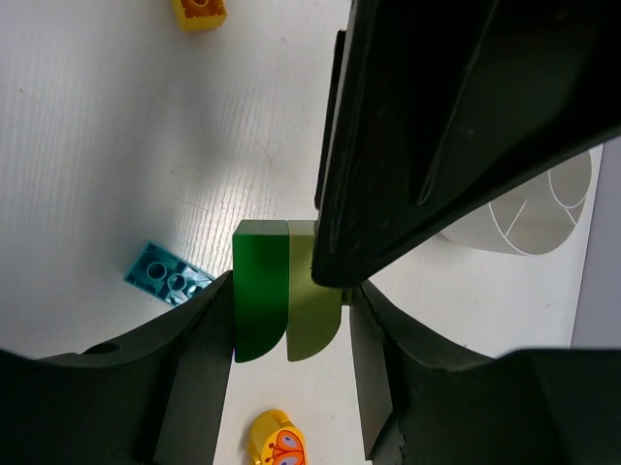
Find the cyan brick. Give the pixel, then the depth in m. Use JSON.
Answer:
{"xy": [167, 275], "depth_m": 0.268}

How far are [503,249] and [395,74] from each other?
0.978 ft

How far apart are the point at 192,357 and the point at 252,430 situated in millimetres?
273

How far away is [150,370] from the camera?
2.58 inches

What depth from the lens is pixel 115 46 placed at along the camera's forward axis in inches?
10.30

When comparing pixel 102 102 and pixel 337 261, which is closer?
pixel 337 261

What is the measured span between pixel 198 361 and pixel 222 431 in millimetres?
263

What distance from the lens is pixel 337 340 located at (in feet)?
1.18

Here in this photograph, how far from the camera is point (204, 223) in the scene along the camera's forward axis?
29.7 cm

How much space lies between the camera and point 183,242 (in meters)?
0.29

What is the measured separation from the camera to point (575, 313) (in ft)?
1.76

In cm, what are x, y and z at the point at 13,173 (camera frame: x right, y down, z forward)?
(-19.1, -4.1, 24.1)

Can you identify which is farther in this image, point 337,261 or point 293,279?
point 293,279

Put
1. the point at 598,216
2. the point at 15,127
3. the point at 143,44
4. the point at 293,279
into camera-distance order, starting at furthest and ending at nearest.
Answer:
the point at 598,216 > the point at 143,44 > the point at 15,127 > the point at 293,279

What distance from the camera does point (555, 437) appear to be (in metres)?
0.03

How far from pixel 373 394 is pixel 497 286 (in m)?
0.42

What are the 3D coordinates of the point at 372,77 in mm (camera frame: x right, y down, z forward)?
(13, -33, 78)

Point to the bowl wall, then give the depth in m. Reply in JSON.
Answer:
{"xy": [528, 207], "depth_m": 0.325}

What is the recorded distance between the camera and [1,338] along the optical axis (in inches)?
9.63

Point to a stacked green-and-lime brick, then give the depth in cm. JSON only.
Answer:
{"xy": [282, 291], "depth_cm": 13.1}
